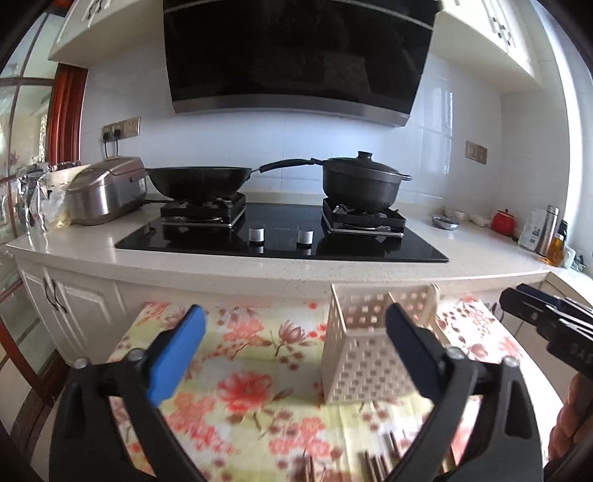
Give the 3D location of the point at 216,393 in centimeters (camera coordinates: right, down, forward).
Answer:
(-10.8, 20.2, 24.9)

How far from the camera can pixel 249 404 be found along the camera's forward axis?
0.790 ft

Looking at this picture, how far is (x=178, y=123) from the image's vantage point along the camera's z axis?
2.570ft

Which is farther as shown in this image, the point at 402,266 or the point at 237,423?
the point at 402,266

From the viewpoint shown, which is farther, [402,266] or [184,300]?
[402,266]

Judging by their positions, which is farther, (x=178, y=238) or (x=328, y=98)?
(x=328, y=98)

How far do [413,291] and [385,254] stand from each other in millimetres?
217

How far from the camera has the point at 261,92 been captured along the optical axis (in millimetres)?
659

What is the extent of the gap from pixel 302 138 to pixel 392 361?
2.747 feet

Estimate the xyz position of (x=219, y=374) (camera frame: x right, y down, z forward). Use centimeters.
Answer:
(-11.1, 18.9, 28.1)

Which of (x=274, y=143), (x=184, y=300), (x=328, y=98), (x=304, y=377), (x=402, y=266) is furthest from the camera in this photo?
(x=274, y=143)

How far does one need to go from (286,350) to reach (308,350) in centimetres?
3.7

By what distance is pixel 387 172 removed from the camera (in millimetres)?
519

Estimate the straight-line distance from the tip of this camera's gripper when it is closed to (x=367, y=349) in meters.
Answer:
0.12

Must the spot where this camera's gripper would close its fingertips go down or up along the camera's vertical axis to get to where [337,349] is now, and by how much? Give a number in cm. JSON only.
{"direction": "down", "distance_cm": 7.1}

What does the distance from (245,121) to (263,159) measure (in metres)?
0.18

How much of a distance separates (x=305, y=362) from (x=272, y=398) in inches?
3.26

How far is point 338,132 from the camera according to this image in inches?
32.77

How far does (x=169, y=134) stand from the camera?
0.80 meters

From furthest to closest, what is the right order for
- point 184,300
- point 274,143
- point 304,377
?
1. point 274,143
2. point 184,300
3. point 304,377

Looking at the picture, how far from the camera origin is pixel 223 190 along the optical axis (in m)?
0.55

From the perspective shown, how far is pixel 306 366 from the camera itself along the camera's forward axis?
0.31 m

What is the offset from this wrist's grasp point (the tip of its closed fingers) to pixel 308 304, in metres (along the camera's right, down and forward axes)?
(0.024, 0.075, 0.275)

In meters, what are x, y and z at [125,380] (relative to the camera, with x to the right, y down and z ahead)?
(-0.059, 0.047, 0.052)

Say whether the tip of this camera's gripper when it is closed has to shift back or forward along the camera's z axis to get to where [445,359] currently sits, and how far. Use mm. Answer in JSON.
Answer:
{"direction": "back", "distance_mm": 65}

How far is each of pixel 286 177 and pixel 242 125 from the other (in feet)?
0.92

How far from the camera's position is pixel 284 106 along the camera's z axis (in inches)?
27.84
